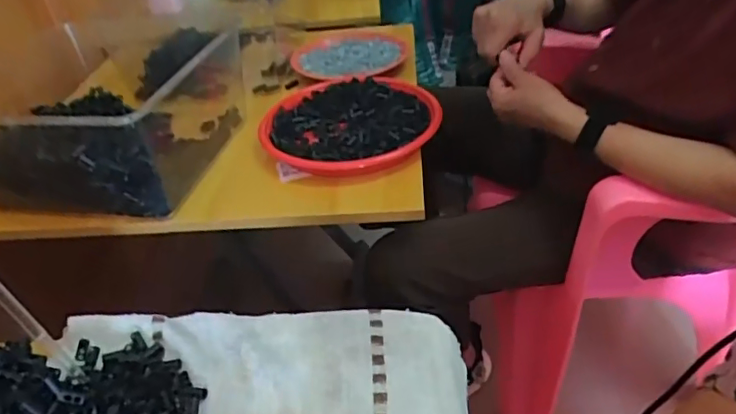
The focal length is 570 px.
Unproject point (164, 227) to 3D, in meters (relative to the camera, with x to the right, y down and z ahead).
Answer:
(-0.235, 0.024, 0.655)

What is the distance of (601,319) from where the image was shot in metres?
0.99

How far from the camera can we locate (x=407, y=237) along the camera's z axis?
0.69m

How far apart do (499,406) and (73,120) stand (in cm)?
81.9

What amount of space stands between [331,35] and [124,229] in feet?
1.83

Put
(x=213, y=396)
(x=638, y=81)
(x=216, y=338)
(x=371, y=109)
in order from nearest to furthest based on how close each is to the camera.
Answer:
(x=213, y=396) < (x=216, y=338) < (x=638, y=81) < (x=371, y=109)

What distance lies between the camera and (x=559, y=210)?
0.69 m

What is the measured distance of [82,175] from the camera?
0.62 meters

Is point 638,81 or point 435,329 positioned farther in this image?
point 638,81

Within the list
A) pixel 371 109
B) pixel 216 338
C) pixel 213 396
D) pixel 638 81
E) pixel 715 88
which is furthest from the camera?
pixel 371 109

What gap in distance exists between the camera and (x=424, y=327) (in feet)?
1.63

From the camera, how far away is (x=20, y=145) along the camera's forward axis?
0.62 meters

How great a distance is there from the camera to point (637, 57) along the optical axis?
71.1cm

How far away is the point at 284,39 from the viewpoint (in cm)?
106.9

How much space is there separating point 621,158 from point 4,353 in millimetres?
609

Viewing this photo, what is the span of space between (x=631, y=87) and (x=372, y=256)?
370 millimetres

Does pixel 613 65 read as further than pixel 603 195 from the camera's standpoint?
Yes

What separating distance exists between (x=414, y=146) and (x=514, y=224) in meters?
0.16

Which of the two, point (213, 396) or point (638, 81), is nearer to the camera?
point (213, 396)

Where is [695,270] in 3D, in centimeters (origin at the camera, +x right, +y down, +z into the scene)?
(43.0, 8.3, 74.5)

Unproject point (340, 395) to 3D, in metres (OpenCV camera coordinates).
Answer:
(-0.022, 0.148, 0.447)

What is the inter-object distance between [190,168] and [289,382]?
12.44 inches

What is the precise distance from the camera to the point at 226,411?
1.443 feet
